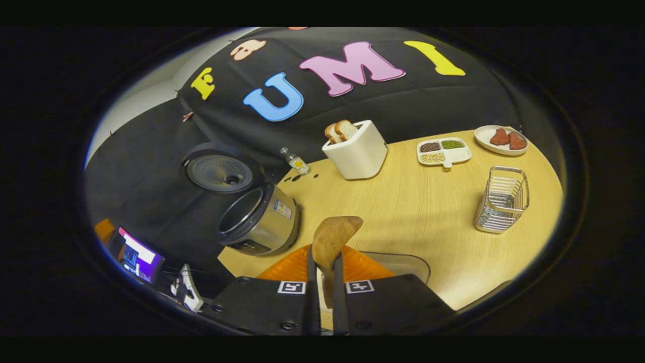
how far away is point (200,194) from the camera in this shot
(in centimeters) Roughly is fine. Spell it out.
one hundred sixteen centimetres

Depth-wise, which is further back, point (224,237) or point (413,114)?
point (413,114)

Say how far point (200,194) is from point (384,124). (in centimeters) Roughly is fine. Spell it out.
one hundred fifty-five centimetres

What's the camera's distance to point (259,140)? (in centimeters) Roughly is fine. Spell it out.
ninety centimetres

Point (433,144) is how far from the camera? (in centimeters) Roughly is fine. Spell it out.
forty-two centimetres

